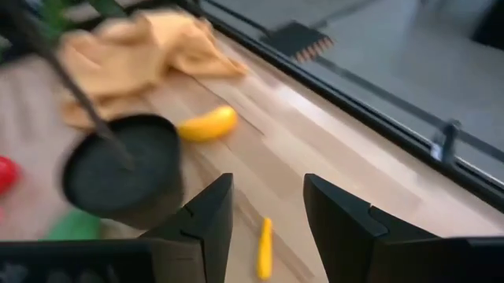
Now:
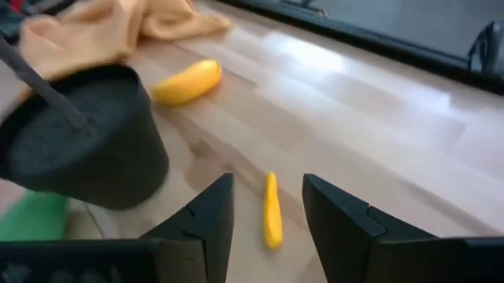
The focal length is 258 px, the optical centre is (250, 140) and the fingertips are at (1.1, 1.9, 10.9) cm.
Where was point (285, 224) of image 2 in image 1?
[273, 261]
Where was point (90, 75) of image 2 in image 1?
[137, 119]
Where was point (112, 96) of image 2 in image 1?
[154, 141]
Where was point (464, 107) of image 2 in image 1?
[423, 185]
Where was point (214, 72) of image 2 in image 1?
[231, 119]
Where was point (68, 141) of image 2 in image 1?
[119, 179]
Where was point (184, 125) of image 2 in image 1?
[201, 162]
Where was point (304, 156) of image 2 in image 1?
[294, 204]
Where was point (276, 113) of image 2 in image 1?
[277, 164]
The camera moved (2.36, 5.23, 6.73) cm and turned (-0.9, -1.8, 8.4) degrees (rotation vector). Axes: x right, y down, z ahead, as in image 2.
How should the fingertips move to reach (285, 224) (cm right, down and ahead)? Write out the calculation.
Same point in image 1: (273, 261)
Lens distortion: small
Without the rotation = (273, 261) rotated by (0.9, 1.8, -8.4) degrees = (298, 251)
Parallax in y = 251 - 224 = 27 px
Pixels from centre = 251 - 140 = 111 px
Depth = (focal length * move down - pixels from centre * move ahead) / parallax = (258 * 5.23 - 111 * 6.73) / 27 = (1349.34 - 747.03) / 27 = 602.31 / 27 = 22.3 cm
Right of the camera = (x - centre x) * depth / focal length = (285 - 250) * 22.3 / 258 = 3.0 cm
Down from the camera = (y - centre y) * depth / focal length = (224 - 140) * 22.3 / 258 = 7.3 cm
From the fingertips = (right, down, depth) - fingertips = (3.0, 7.3, 22.3) - (1.1, 1.9, 10.9) = (1.9, 5.4, 11.4) cm
Between the fingers? no
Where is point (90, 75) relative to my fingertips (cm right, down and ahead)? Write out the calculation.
Same point in image 1: (137, 119)
Lens distortion: small
Without the rotation = (137, 119) rotated by (0.9, 1.8, -8.4) degrees = (144, 131)
Parallax in y = 131 - 75 = 56 px
Pixels from centre = 131 - 140 = -9 px
Depth = (focal length * move down - pixels from centre * move ahead) / parallax = (258 * 5.23 - (-9) * 6.73) / 56 = (1349.34 - (-60.57)) / 56 = 1409.91 / 56 = 25.2 cm
Right of the camera = (x - centre x) * depth / focal length = (90 - 250) * 25.2 / 258 = -15.6 cm
Down from the camera = (y - centre y) * depth / focal length = (75 - 140) * 25.2 / 258 = -6.3 cm
From the fingertips = (right, down, depth) - fingertips = (-15.6, -6.3, 25.2) - (1.1, 1.9, 10.9) = (-16.7, -8.2, 14.3) cm
Between the fingers? no
